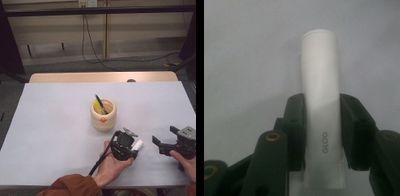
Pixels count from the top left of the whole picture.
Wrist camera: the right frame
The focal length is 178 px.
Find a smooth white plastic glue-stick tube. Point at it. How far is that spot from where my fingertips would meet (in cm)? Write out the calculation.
Where the fingertips would meet: pixel (319, 109), depth ~ 11.4 cm
Smooth white plastic glue-stick tube: pixel (319, 91), depth ~ 8.4 cm
Ahead = object depth - fingertip depth = 8.4 - 11.4 = -3.0 cm
Right of the fingertips ~ -0.2 cm
Down from the fingertips ~ -1.1 cm
Distance = sqrt(ahead**2 + right**2 + down**2) = sqrt((-3.0)**2 + (-0.2)**2 + (-1.1)**2) = 3.2 cm
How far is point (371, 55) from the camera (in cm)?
14.3
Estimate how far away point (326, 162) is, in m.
0.08
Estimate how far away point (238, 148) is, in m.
0.10
